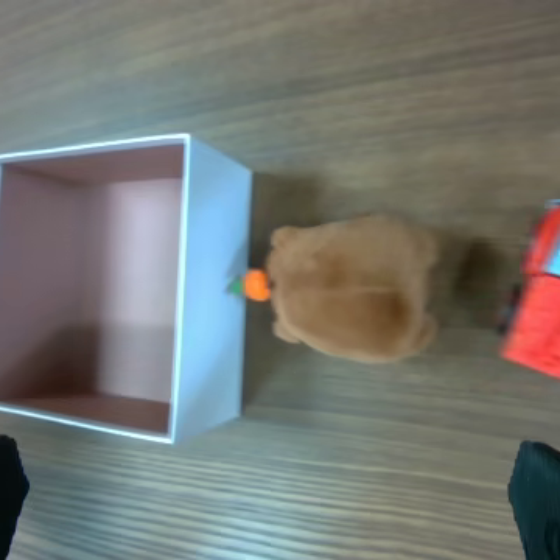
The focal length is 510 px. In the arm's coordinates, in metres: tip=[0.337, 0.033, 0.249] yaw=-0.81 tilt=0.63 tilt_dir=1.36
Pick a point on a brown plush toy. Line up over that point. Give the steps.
Brown plush toy: pixel (349, 266)
Going straight down, the gripper lands at: (415, 359)
Offset right in the image ≈ -0.024 m
Offset up in the image ≈ 0.055 m
Image right, in the arm's axes = (cos(yaw), sin(yaw)) = (cos(-0.81), sin(-0.81)) = (0.689, -0.724)
Image up, in the arm's axes = (-sin(yaw), cos(yaw)) = (0.724, 0.689)
Move = offset right · image right + offset up · image up = -0.024 · (0.689, -0.724) + 0.055 · (0.724, 0.689) = (0.023, 0.055) m
Goal = tip + move = (0.337, 0.033) + (0.023, 0.055) = (0.360, 0.088) m
Length of the move = √(0.023² + 0.055²) = 0.060 m
Lined up before the move (within 0.02 m)? 0.060 ≥ 0.02, so no
